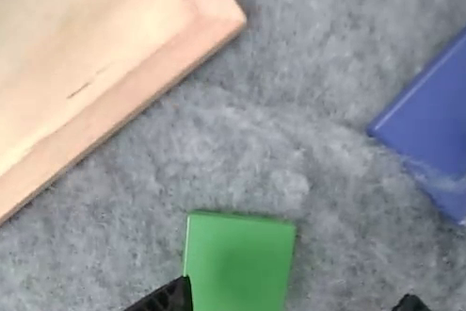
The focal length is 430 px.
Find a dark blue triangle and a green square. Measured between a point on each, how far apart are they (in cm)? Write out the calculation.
Dark blue triangle: pixel (442, 124), depth ≈ 13.5 cm
Green square: pixel (237, 267), depth ≈ 14.3 cm
Difference in the image plane ≈ 7.9 cm
Depth difference = 14.3 − 13.5 = 0.8 cm
Straight-line distance = √(difference in the image plane² + depth difference²) = √(7.9² + 0.8²) = 7.9 cm
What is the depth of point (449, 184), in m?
0.140
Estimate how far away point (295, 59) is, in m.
0.136
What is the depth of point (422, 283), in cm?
15.1
